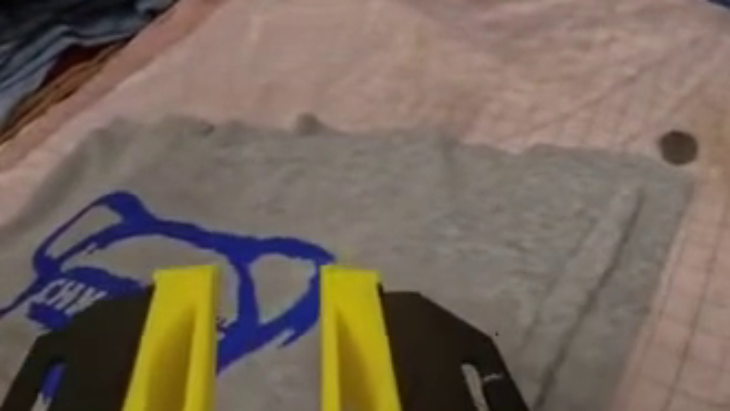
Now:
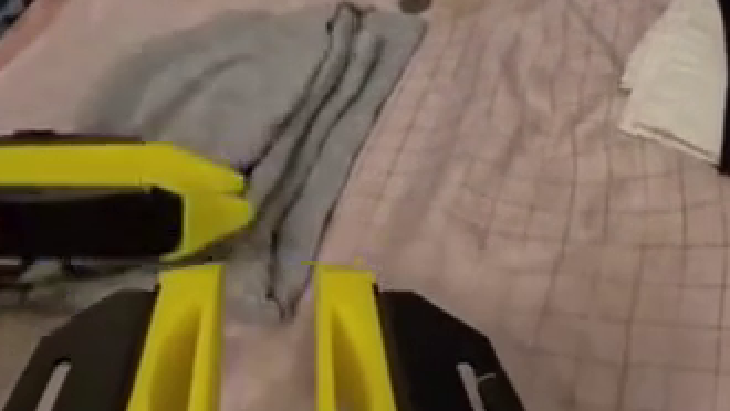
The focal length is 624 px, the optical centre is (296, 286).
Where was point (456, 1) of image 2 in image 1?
[728, 160]
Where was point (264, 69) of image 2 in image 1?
[489, 196]
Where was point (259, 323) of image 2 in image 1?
out of view
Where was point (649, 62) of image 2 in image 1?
out of view
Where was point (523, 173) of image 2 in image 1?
out of view
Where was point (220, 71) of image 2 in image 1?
[427, 179]
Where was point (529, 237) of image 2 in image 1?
out of view
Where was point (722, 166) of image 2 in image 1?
out of view
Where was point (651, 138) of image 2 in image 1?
out of view
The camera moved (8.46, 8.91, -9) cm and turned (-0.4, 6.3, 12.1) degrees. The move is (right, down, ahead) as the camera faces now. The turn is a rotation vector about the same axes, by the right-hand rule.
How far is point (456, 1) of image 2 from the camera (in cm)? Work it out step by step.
In image 1: (728, 160)
Lens distortion: too large to triangulate
Depth ~ 44.5 cm
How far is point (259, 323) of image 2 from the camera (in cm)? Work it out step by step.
In image 1: out of view, so can't triangulate
Depth ~ 30.5 cm
